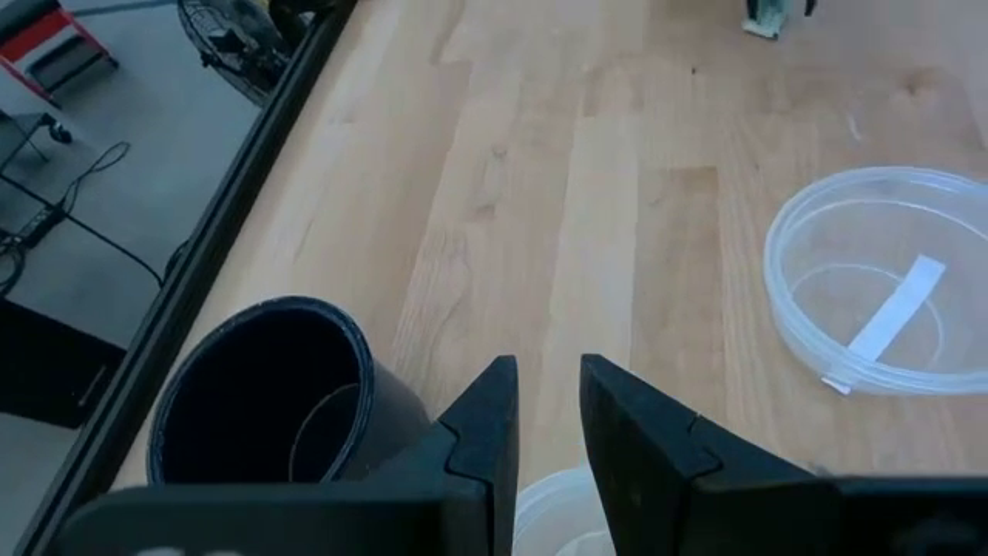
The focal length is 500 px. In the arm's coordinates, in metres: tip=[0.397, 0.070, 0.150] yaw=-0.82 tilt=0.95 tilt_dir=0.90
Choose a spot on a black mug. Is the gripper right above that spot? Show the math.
Black mug: pixel (286, 410)
Going straight down, the gripper lands at: (582, 478)
Error right in the image: about -0.157 m
Error up in the image: about 0.048 m
Image right, in the arm's axes = (cos(yaw), sin(yaw)) = (cos(-0.82), sin(-0.82)) = (0.682, -0.731)
Image up, in the arm's axes = (-sin(yaw), cos(yaw)) = (0.731, 0.682)
Move = error right * image right + error up * image up = -0.157 * (0.682, -0.731) + 0.048 * (0.731, 0.682) = (-0.072, 0.148) m
New position = tip + move = (0.397, 0.070) + (-0.072, 0.148) = (0.325, 0.218) m
Distance to move = sqrt((-0.072)^2 + 0.148^2) = 0.165 m
Lined up (within 0.02 m)? 0.165 >= 0.02, so no
